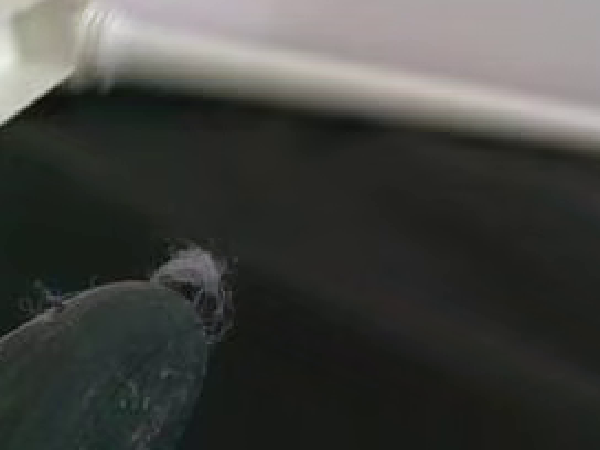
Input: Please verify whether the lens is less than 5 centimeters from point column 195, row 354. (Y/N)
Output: N.
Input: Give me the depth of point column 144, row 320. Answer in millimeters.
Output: The camera is 88 millimeters from point column 144, row 320.
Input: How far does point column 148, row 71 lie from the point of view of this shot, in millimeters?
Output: It's about 507 millimeters away.
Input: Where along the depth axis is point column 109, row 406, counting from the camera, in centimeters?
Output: It's 7.7 centimeters away.
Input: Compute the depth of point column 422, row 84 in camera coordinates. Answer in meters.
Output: Somewhere near 0.531 meters.
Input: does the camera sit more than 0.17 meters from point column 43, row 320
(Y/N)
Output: N.
